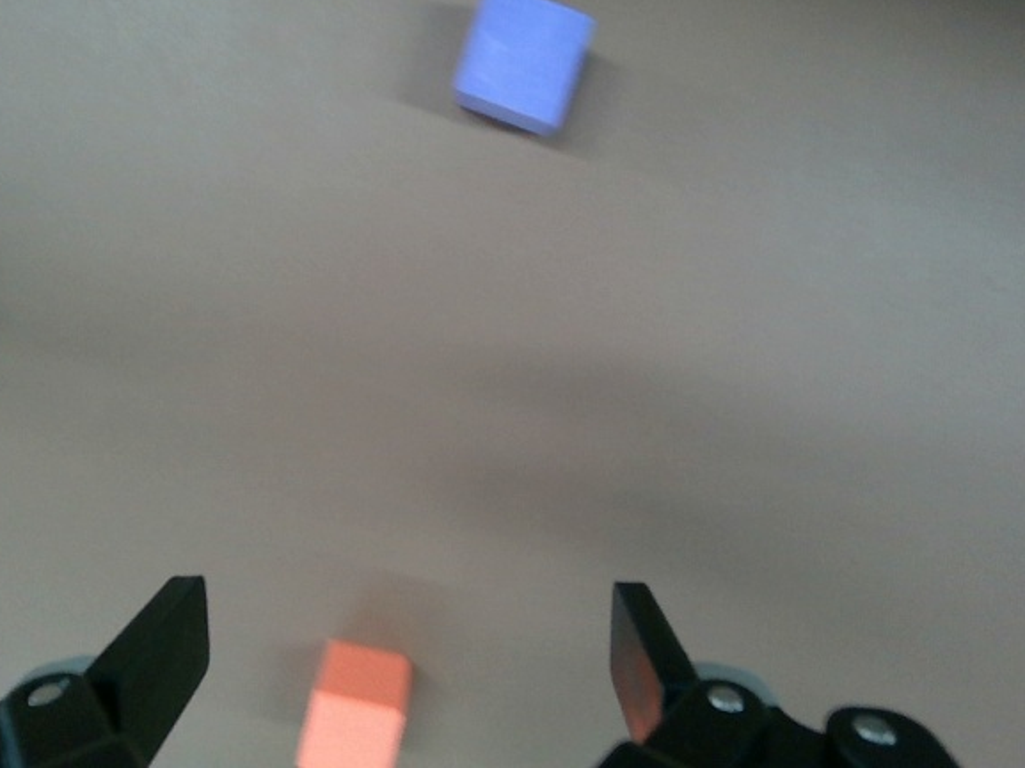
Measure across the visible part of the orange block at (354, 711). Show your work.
Real span: about 6.5 cm
Edge pixels: (310, 701), (404, 722)
Span in the image = sqrt((404 - 310)^2 + (722 - 701)^2) = 96 px
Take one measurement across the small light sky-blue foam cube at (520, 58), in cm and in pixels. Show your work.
Real span: about 6.3 cm
Edge pixels: (468, 41), (577, 77)
Span in the image = sqrt((577 - 468)^2 + (77 - 41)^2) = 115 px
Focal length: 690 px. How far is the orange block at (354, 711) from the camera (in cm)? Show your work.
Distance from the camera = focal length * real span / span in the image = 690 * 6.5 / 96 = 46.7 cm
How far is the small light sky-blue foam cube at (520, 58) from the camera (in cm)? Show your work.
Distance from the camera = focal length * real span / span in the image = 690 * 6.3 / 115 = 37.8 cm
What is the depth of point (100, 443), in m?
0.479
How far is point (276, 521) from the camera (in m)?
0.493
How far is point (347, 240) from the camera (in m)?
0.451
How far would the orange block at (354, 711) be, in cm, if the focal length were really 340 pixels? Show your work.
Distance from the camera = focal length * real span / span in the image = 340 * 6.5 / 96 = 23.0 cm
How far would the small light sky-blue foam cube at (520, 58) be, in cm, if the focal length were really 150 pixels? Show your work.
Distance from the camera = focal length * real span / span in the image = 150 * 6.3 / 115 = 8.2 cm
